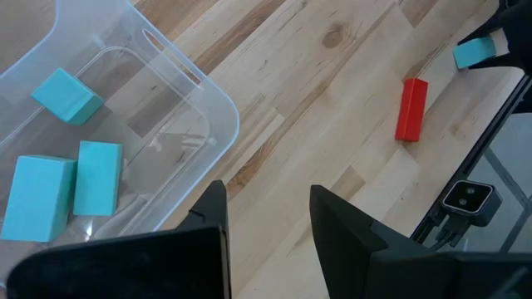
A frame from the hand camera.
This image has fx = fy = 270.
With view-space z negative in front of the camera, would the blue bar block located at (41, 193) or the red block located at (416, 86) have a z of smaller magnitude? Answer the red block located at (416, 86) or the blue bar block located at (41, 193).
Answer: the blue bar block
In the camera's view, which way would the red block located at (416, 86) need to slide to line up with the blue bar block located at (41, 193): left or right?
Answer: left
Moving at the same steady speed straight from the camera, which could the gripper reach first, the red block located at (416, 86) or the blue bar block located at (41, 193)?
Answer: the blue bar block
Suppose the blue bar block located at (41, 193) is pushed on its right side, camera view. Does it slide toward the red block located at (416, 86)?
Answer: no
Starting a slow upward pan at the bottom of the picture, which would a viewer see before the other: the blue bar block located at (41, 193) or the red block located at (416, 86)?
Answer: the blue bar block
